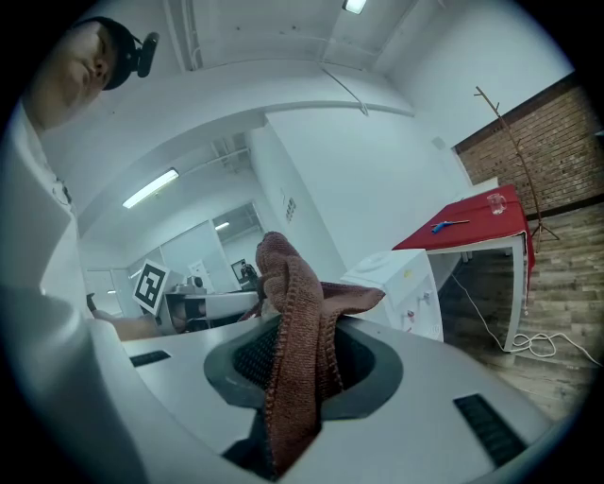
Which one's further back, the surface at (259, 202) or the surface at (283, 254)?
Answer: surface at (259, 202)
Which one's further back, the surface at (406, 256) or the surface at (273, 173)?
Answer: surface at (273, 173)
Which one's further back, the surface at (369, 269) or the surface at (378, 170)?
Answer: surface at (378, 170)
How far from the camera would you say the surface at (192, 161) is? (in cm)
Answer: 200.2
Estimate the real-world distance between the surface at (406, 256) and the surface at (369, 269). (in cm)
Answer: 15.5
